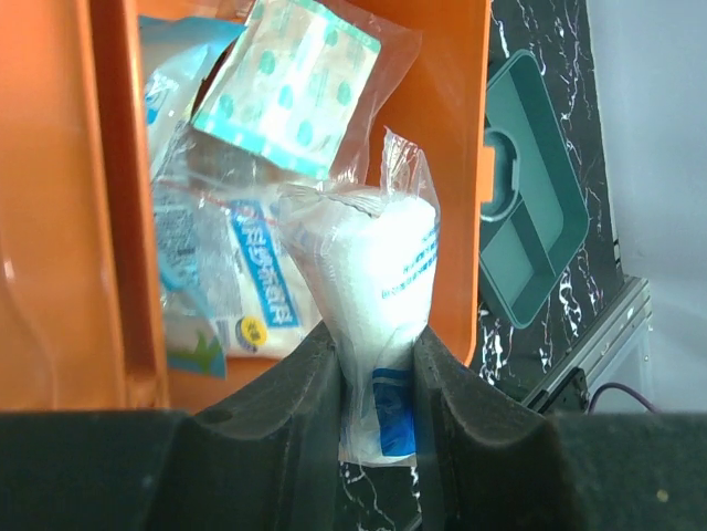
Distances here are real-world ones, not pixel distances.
spatial distance point (93, 73) to point (318, 113): 0.119 meters.
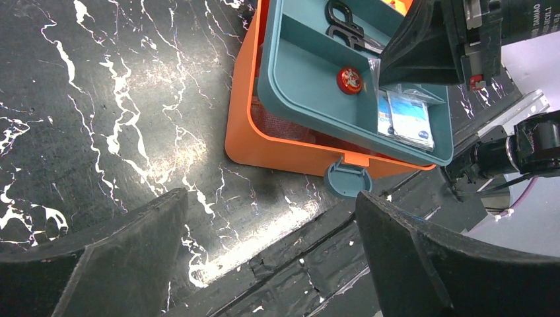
spatial distance point (519, 27) to point (139, 257): 0.242 meters.
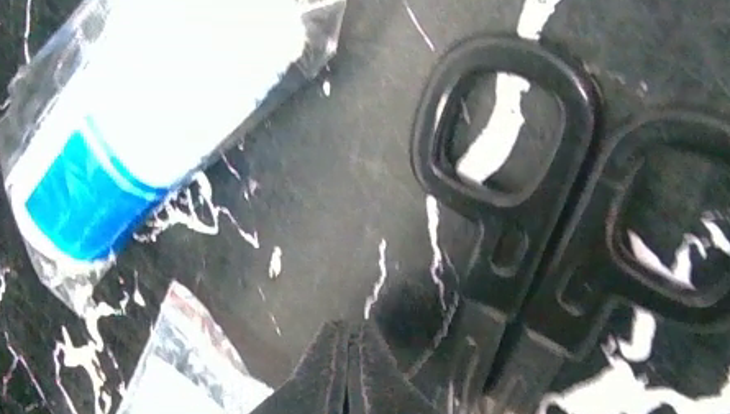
spatial distance point (698, 38) to point (384, 411): 0.070 meters.
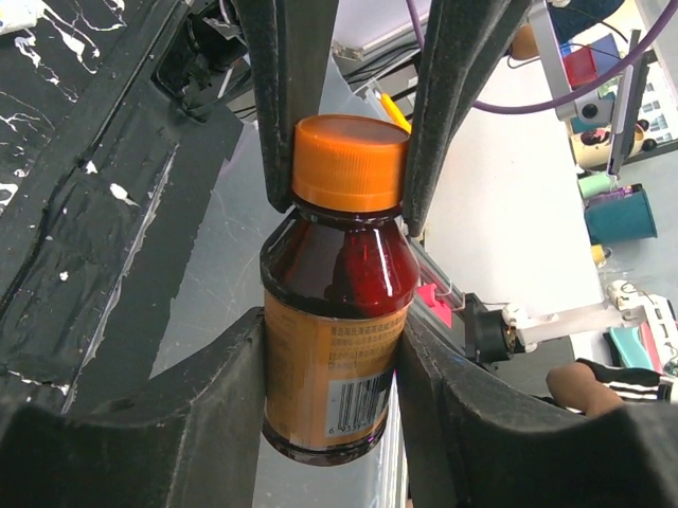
spatial distance point (154, 186) to point (107, 302): 0.121 meters.
